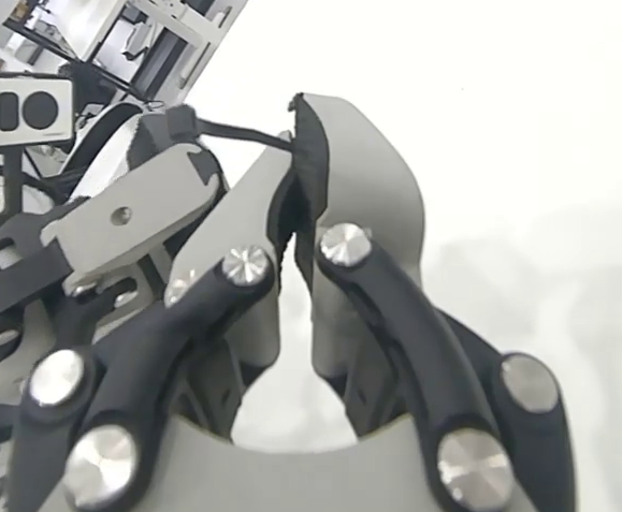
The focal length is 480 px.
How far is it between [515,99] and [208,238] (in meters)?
0.237

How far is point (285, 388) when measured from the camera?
13.62 inches

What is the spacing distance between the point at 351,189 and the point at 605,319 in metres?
0.169

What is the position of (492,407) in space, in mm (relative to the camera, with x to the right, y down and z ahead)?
(27, 21, 77)

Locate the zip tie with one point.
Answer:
(244, 134)

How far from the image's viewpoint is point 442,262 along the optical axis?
0.283 meters

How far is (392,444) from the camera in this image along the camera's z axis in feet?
0.236

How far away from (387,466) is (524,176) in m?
0.226

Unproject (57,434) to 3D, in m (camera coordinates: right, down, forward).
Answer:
(-0.033, 0.022, 0.074)

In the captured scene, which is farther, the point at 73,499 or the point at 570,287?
the point at 570,287

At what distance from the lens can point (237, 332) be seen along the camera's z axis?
0.092m

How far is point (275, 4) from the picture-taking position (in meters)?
0.507

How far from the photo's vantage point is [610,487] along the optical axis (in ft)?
0.683

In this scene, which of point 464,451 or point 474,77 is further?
point 474,77

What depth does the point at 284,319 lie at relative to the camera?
1.202 feet

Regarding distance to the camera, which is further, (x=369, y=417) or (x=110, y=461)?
(x=369, y=417)

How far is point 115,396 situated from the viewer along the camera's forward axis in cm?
7.4

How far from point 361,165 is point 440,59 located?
0.252m
